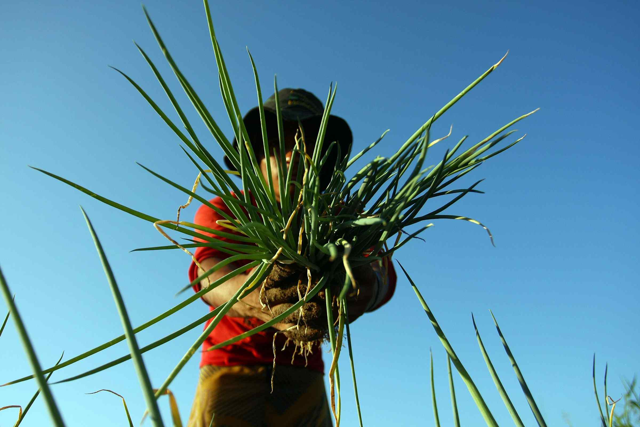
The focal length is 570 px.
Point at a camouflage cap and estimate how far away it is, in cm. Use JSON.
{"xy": [295, 113], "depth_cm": 134.3}
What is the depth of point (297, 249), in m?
0.827
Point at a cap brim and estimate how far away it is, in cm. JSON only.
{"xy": [330, 136], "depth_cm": 150.6}
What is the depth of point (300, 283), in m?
0.833
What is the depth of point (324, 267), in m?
0.831
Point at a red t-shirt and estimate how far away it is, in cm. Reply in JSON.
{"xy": [239, 326], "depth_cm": 137.2}
